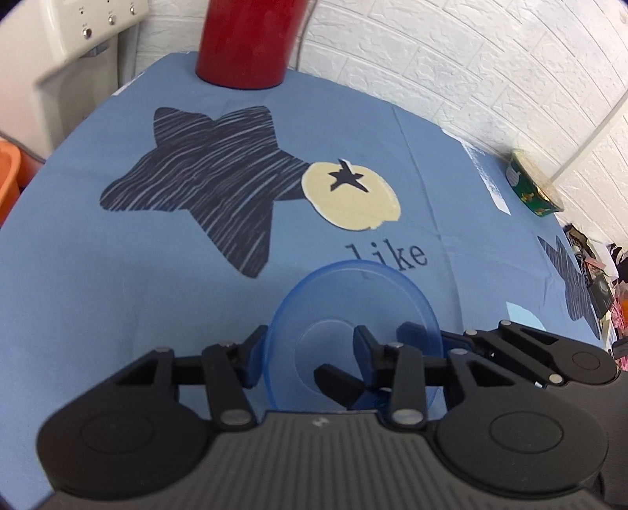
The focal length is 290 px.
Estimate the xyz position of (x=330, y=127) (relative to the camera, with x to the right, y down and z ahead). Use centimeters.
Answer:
(0.8, -16.7, 34.1)

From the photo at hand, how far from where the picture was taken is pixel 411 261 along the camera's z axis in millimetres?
260

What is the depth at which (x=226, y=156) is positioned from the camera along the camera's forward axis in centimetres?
25.2

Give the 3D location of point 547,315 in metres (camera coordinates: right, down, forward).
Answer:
(0.304, 0.075, 0.309)

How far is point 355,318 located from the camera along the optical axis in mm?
157

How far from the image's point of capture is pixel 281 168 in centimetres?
26.8

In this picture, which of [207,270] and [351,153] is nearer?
[207,270]

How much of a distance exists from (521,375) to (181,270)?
210 mm

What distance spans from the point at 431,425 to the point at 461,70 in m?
0.549

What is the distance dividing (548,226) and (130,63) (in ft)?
2.902

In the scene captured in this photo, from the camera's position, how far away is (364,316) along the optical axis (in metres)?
0.158

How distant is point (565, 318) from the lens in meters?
0.326

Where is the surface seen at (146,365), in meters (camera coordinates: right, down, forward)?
(-0.057, 0.033, 0.076)

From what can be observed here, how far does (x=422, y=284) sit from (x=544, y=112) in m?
0.532

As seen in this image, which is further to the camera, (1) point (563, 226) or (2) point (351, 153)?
(1) point (563, 226)

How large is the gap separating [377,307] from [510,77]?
0.537 m

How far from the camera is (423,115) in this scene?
0.484 metres

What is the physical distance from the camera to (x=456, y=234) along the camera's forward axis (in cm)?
31.2

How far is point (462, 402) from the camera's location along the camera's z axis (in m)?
0.061

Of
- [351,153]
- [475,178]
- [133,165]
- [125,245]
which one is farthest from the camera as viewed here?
[475,178]

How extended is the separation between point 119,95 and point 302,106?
0.245 metres

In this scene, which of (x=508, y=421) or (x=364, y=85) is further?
(x=364, y=85)

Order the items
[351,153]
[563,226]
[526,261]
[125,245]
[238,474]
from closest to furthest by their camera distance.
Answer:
[238,474]
[125,245]
[351,153]
[526,261]
[563,226]
